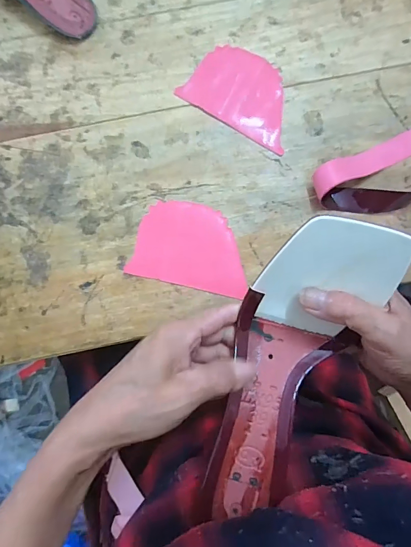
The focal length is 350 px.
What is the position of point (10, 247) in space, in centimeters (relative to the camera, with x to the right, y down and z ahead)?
(-20.6, -2.7, 37.4)

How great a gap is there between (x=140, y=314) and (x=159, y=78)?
10.45 inches

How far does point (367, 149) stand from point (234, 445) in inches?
13.07

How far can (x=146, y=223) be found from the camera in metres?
0.377

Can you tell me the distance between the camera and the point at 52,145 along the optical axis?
0.392 meters

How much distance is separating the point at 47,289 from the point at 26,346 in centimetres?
6.0

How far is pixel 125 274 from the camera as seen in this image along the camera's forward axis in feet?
1.215

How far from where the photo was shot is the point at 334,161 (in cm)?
37.1

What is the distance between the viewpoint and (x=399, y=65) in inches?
15.91

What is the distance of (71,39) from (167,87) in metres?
0.126

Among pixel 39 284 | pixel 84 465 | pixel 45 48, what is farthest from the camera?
pixel 45 48

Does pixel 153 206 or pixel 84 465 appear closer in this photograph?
pixel 84 465

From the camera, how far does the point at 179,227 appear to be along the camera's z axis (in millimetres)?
377

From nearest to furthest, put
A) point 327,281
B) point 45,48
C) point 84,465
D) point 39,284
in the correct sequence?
1. point 84,465
2. point 327,281
3. point 39,284
4. point 45,48

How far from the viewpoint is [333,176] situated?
1.194ft

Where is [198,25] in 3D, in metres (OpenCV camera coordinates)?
(-0.008, -0.289, 0.412)

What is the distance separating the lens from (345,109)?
39.8cm

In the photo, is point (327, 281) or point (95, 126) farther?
point (95, 126)

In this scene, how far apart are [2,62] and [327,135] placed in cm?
37.8

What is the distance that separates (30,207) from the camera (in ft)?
1.246

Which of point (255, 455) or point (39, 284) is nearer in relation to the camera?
point (255, 455)

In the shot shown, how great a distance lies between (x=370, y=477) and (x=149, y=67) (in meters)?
0.439

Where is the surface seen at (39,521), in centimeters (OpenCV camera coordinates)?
(-9.9, 14.8, 21.2)
